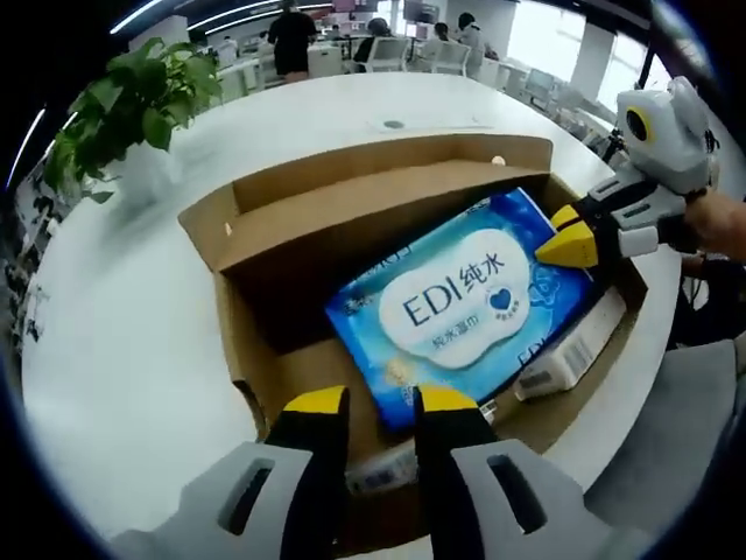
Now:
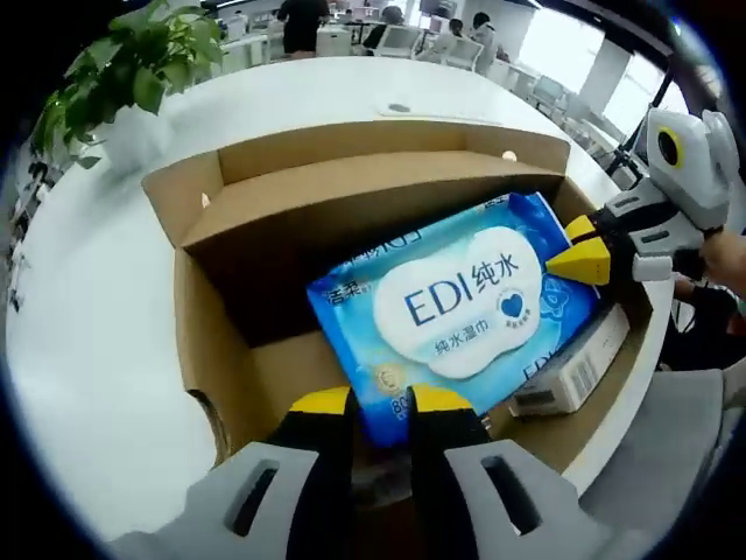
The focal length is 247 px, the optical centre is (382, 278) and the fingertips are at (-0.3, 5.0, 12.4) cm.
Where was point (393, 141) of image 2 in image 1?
[391, 159]
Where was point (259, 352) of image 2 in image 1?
[286, 359]
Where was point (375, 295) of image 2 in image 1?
[379, 304]
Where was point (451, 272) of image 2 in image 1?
[441, 277]
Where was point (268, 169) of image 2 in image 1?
[278, 197]
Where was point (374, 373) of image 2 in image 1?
[383, 368]
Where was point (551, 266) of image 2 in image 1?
[540, 255]
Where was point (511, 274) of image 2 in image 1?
[497, 271]
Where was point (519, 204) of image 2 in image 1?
[503, 204]
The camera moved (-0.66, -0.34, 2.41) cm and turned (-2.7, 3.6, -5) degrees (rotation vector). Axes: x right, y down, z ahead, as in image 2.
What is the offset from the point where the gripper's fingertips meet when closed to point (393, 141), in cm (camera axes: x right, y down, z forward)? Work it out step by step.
In image 1: (391, 159)
Lens distortion: too large to triangulate
Depth ≈ 24.8 cm
Right of the camera ≈ 1.3 cm
Down from the camera ≈ -15.4 cm
Offset = (right, down, depth) - fingertips = (1.3, -15.4, 24.8) - (-0.3, 5.0, 12.4) = (1.6, -20.4, 12.4) cm
Would closing now pinch that exact spot? no
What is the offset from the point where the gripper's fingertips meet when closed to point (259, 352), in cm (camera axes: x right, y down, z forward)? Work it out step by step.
In image 1: (286, 359)
Lens distortion: too large to triangulate
Depth ≈ 14.5 cm
Right of the camera ≈ -8.2 cm
Down from the camera ≈ 5.0 cm
Offset = (right, down, depth) - fingertips = (-8.2, 5.0, 14.5) - (-0.3, 5.0, 12.4) = (-7.9, 0.0, 2.1) cm
Would closing now pinch that exact spot? no
